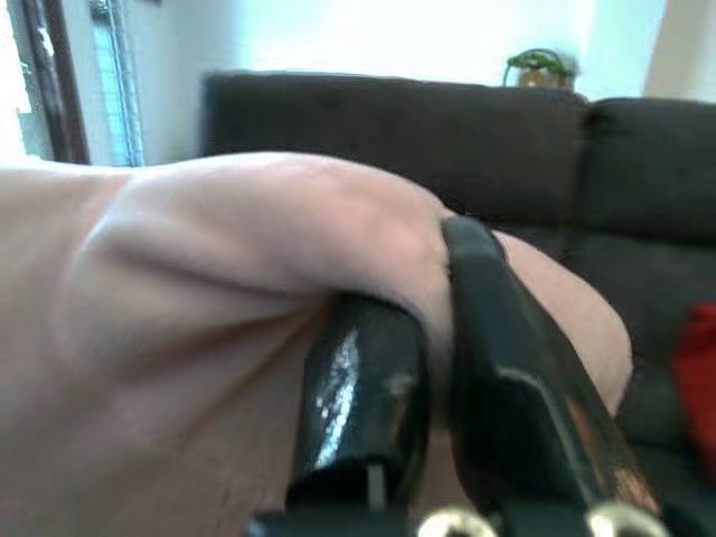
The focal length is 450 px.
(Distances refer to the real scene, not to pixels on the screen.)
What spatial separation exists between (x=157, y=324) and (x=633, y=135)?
2.679 feet

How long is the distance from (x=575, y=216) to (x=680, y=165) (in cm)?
16.4

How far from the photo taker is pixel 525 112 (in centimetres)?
72.0

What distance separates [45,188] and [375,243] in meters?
0.094

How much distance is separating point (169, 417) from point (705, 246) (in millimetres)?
870

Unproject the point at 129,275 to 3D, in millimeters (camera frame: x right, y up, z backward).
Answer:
(-39, -3, -77)

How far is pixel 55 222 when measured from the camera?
0.337 feet

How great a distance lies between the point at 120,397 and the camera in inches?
3.15

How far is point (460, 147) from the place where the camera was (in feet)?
2.383

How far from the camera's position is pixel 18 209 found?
10.8cm

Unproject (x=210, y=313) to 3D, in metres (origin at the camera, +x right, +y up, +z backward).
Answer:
(-0.024, -0.009, -0.073)

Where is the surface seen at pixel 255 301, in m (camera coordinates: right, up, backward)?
(-0.016, -0.007, -0.071)

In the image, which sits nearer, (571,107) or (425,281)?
(425,281)

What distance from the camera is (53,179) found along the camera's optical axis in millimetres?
114

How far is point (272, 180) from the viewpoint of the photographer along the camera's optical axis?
0.072m

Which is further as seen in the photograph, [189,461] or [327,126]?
[327,126]

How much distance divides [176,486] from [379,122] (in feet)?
2.317

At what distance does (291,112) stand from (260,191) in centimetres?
73.2

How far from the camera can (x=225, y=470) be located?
0.273 ft

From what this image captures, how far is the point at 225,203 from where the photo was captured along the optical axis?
7.3 cm
